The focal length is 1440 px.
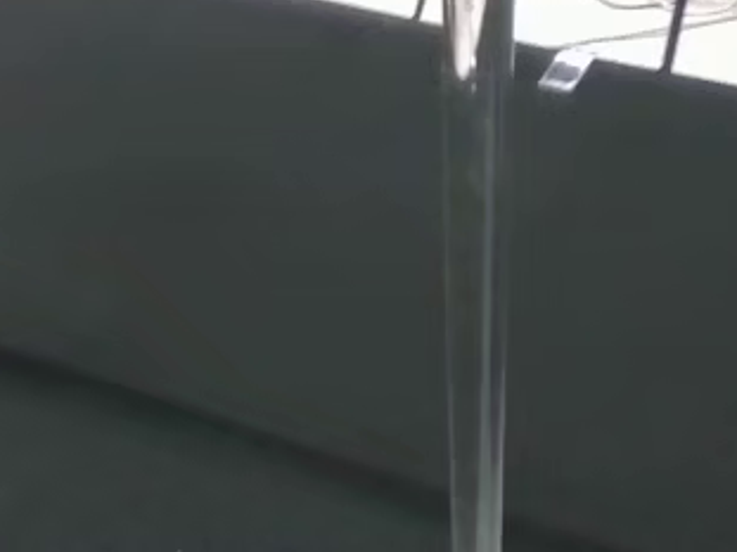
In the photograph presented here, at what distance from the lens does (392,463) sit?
0.531m

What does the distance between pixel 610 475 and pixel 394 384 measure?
0.296 feet

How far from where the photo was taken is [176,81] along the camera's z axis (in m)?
0.747

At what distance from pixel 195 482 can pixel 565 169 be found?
26.5 cm

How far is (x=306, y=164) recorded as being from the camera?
690mm

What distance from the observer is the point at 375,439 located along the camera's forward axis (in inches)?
21.25

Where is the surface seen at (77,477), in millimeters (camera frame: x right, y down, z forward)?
(-106, 73, 517)

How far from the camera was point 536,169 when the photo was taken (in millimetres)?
693

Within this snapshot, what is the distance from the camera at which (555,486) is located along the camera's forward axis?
20.66 inches

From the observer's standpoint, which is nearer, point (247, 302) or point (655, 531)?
point (655, 531)

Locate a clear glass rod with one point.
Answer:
[475,394]

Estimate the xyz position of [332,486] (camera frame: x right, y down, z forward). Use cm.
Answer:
(-1.3, 7.6, 52.0)

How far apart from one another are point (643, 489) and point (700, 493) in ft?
0.066

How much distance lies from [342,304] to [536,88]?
20.7cm

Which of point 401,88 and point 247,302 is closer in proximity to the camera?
point 247,302

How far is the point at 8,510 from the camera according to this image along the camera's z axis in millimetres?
503

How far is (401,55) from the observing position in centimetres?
77.7
